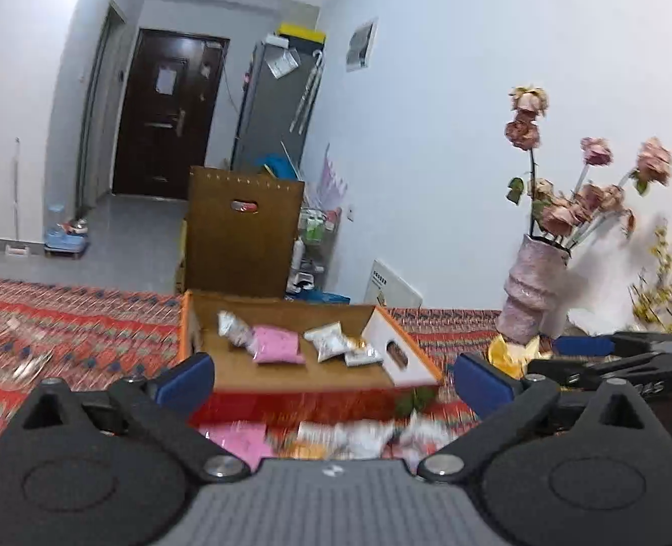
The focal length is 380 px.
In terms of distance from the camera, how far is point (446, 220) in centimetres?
131.5

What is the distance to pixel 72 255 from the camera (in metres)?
2.28

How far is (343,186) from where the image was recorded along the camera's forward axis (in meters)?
2.20

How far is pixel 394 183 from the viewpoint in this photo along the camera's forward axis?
1.67m

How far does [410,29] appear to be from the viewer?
156.7 centimetres

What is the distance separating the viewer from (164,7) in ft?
10.97

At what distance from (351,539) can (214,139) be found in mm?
4850

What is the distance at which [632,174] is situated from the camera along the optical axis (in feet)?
1.74

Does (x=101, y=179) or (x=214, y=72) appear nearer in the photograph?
(x=101, y=179)

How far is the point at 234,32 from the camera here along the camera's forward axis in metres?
3.80

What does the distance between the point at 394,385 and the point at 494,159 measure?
929 mm

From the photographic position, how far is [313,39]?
2756mm

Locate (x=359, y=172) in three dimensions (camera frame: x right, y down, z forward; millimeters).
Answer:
(128, -547, 2004)

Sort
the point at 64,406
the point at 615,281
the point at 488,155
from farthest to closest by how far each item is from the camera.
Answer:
the point at 488,155 > the point at 615,281 > the point at 64,406

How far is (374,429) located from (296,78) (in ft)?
9.71

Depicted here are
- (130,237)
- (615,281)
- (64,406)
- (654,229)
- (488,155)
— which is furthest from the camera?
(130,237)

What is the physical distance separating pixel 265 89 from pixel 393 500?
3.12m

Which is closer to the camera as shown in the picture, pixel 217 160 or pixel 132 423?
pixel 132 423

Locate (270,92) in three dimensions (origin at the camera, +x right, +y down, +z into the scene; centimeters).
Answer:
(-52.4, -144.2, 275.2)

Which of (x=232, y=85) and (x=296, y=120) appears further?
(x=232, y=85)

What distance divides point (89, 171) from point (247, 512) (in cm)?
418.7

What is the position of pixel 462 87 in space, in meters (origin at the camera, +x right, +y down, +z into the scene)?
(0.472, -0.688, 1.229)
